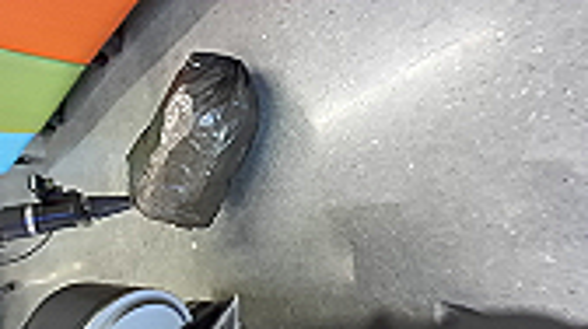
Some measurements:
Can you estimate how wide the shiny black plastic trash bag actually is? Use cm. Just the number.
17.9

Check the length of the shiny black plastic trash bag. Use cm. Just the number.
35.3

